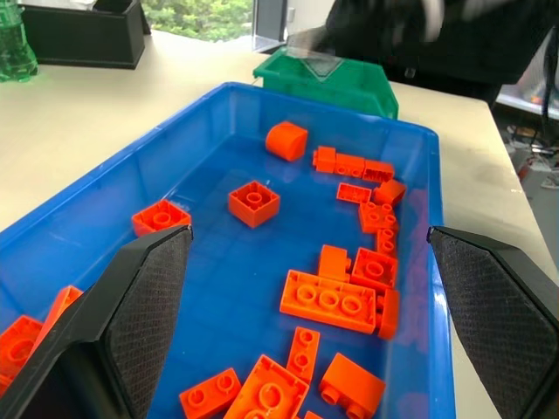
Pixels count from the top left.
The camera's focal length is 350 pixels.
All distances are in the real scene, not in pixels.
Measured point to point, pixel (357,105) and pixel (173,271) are 313 mm apart.
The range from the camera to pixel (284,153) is 352 mm.
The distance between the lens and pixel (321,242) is 276 mm.
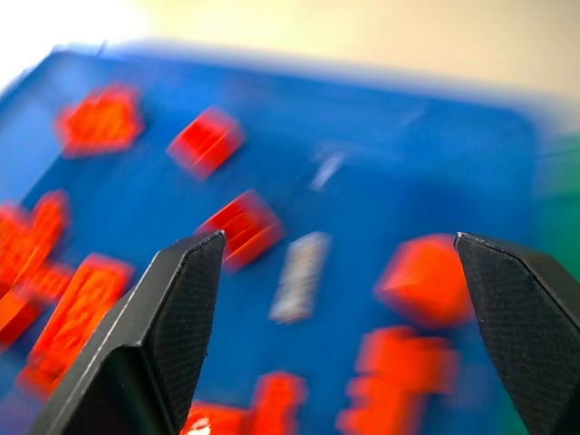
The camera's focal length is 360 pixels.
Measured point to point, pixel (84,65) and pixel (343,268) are 249 mm apart.
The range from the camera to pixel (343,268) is 187 mm.
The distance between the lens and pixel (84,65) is 272 mm.
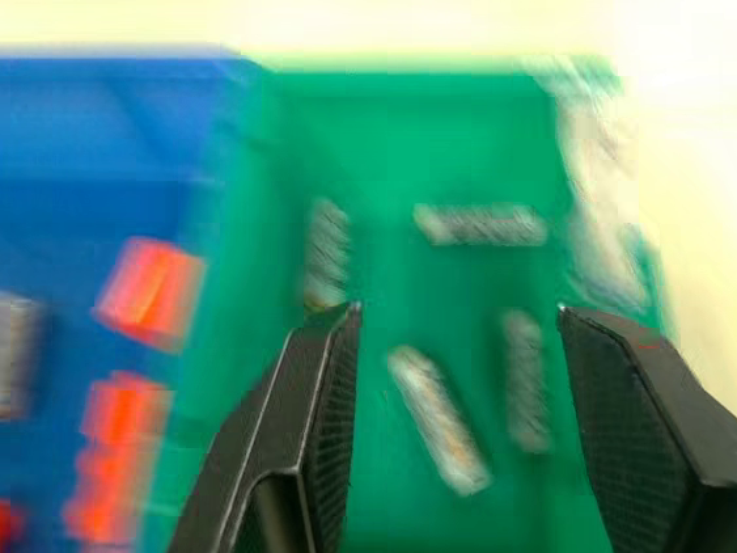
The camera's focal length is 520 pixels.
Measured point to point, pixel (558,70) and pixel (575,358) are 112 mm apart.
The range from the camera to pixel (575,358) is 91 mm.
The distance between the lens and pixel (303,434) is 62 mm.
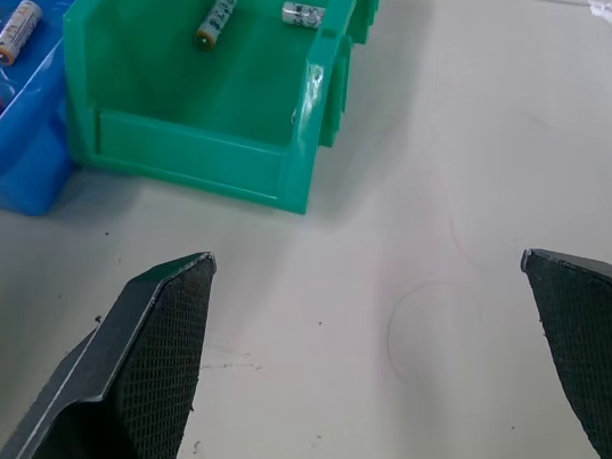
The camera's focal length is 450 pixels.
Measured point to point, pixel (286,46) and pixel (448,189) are 148 mm apart.
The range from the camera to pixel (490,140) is 264 mm.
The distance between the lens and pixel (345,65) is 235 mm.
